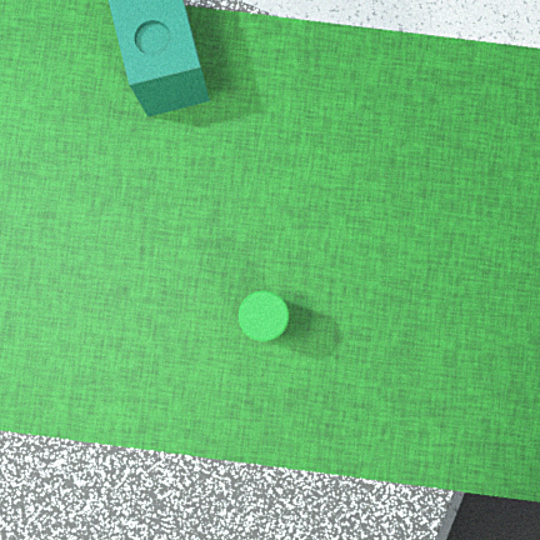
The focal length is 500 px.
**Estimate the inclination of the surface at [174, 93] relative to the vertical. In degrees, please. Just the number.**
0

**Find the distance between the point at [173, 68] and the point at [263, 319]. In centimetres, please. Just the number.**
16

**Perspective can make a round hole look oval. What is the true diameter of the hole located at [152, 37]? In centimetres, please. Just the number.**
2

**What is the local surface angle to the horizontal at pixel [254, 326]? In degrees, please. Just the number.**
1

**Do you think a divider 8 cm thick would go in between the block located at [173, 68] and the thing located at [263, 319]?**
Yes

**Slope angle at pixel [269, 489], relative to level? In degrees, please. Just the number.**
0

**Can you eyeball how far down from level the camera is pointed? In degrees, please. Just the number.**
83

